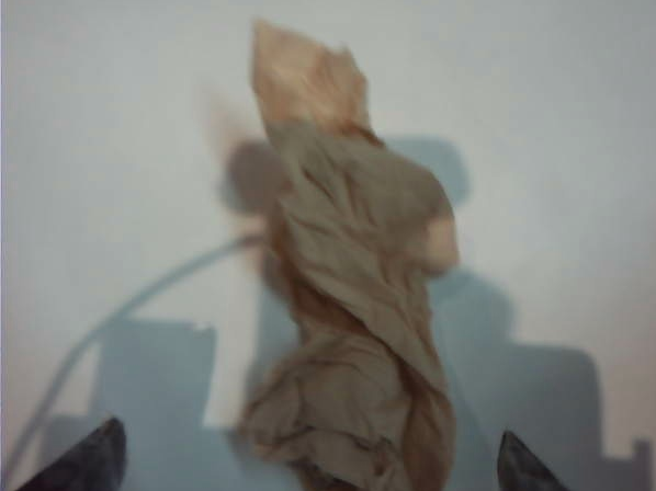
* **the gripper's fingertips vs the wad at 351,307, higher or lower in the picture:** lower
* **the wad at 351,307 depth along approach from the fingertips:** 4.9cm
